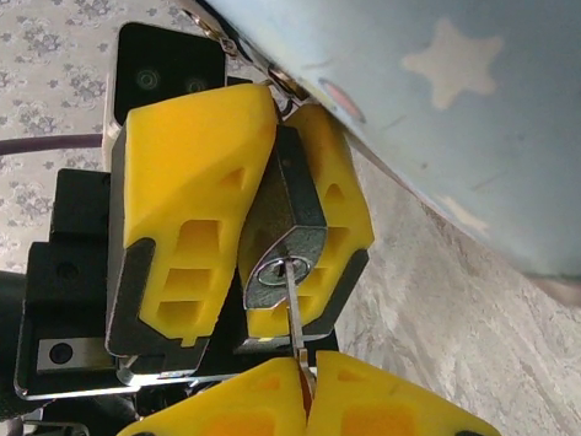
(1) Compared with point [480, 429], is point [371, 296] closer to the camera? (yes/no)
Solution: No.
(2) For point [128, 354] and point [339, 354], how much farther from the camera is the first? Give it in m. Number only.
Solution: 0.028
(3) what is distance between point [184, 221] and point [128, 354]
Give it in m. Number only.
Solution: 0.041
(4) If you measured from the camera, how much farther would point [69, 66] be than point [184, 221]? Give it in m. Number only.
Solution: 0.572
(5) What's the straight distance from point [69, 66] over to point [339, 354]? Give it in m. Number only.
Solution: 0.708
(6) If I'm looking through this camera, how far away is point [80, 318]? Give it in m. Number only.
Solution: 0.147
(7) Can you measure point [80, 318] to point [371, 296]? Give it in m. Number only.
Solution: 0.362
